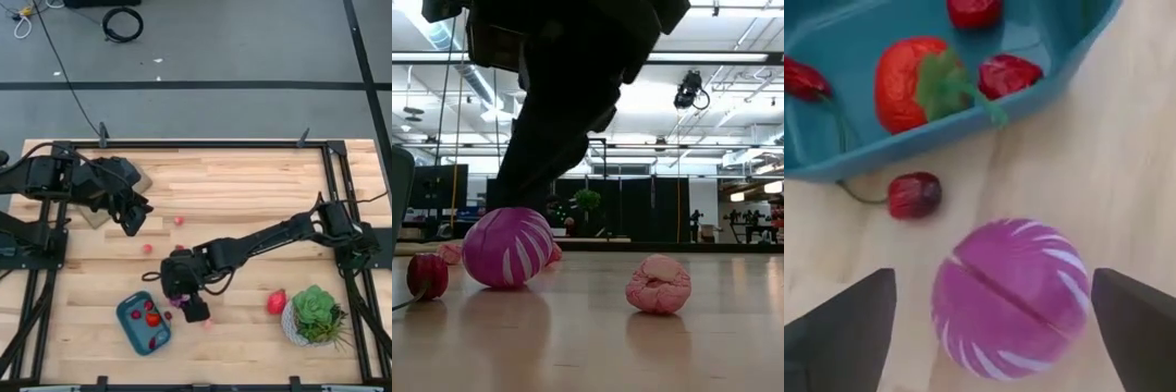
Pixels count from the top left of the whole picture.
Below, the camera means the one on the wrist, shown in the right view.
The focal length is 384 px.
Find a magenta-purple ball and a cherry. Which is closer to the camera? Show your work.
Magenta-purple ball: at (1013, 299), depth ≈ 11.3 cm
Cherry: at (914, 195), depth ≈ 15.3 cm
Depths: 11.3 < 15.3
Closer to the camera: magenta-purple ball
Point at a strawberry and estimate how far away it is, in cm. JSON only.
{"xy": [914, 87], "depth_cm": 14.6}
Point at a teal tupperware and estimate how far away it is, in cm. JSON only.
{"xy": [851, 69], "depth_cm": 18.2}
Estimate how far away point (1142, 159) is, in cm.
16.0
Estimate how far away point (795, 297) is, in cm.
17.3
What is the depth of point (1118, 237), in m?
0.157
